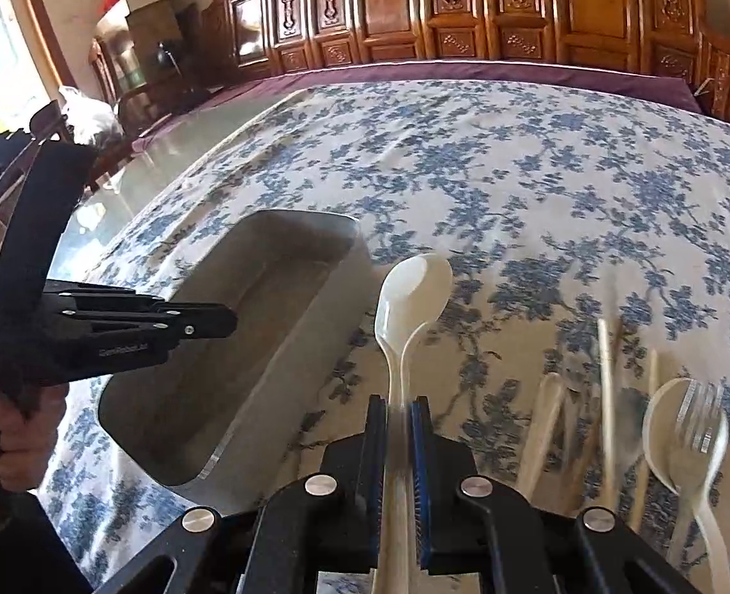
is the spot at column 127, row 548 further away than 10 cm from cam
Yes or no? yes
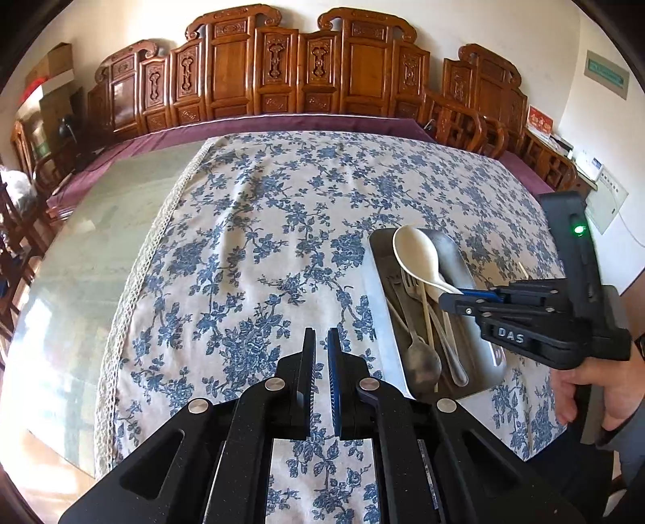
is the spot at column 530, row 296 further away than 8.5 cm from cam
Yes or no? yes
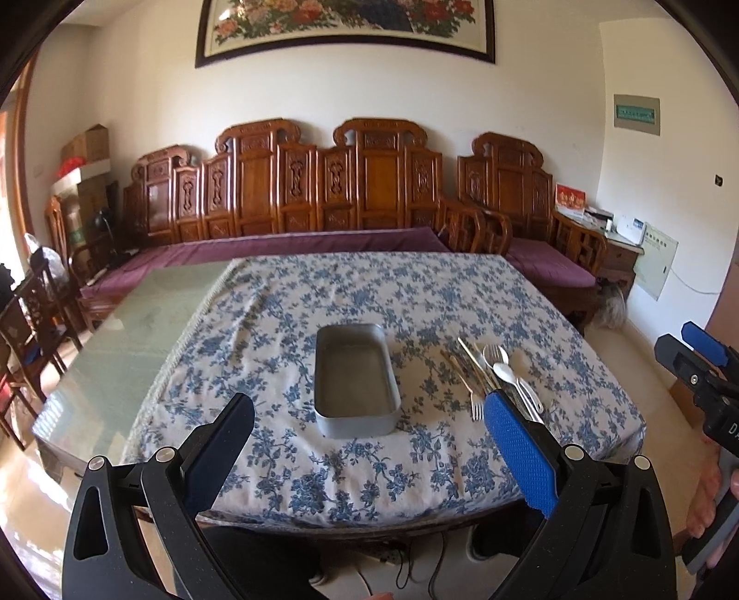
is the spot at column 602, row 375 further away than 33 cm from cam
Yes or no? yes
